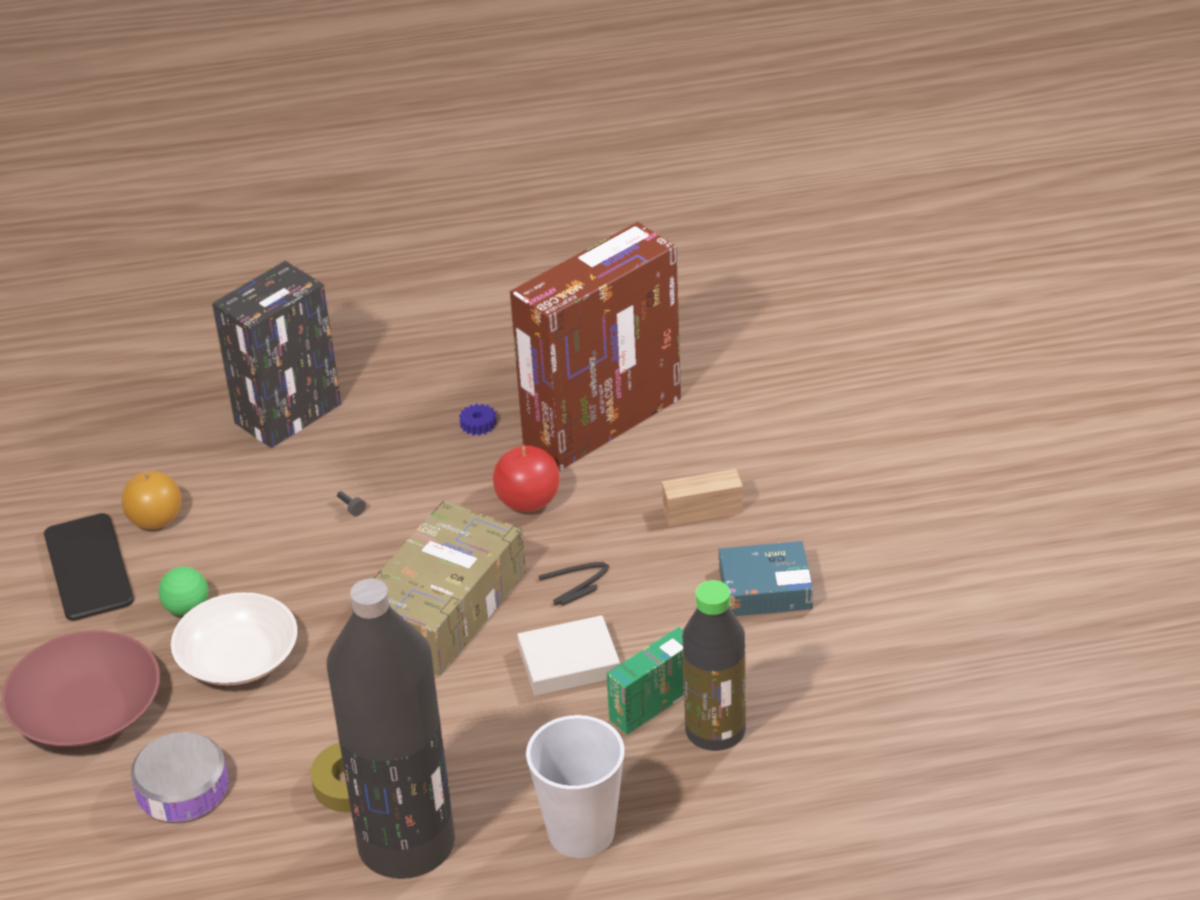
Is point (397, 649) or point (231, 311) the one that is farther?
point (231, 311)

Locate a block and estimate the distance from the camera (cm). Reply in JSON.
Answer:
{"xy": [702, 497], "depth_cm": 244.9}

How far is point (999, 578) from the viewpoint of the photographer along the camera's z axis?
238.6cm

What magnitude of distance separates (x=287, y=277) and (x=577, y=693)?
1.867 feet

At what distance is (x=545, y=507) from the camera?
98.21 inches

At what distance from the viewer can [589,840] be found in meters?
2.124

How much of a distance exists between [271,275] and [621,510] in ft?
1.463

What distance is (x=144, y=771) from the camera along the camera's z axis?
2196mm

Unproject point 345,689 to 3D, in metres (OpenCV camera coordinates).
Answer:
(-0.209, 0.197, 1.988)

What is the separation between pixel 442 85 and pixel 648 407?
727 mm

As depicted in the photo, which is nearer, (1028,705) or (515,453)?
(1028,705)

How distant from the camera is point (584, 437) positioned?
253.6 centimetres

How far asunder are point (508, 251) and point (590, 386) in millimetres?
387

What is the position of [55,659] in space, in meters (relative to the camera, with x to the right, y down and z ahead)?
(-0.526, 0.202, 2.334)

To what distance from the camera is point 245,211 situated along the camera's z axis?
2922mm

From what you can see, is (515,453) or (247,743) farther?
(515,453)

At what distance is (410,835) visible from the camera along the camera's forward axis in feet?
6.881

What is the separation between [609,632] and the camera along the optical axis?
7.721 ft
